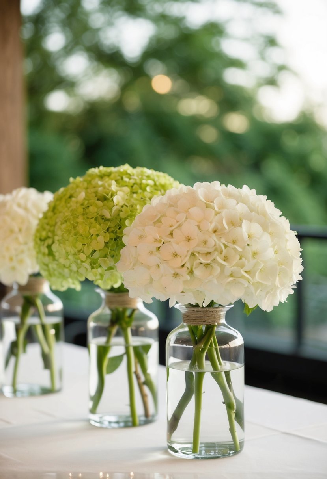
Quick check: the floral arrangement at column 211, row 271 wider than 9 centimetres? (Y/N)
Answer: Y
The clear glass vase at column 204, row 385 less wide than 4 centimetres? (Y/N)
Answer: N
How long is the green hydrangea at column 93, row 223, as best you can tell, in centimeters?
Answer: Best guess, 15.2 centimetres.
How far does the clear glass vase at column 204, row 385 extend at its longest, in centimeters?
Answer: Maybe 14.5 centimetres.
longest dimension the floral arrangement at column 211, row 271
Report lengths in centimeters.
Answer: around 24.9 centimetres
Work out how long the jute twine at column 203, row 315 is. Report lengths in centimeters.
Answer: Roughly 4.1 centimetres.
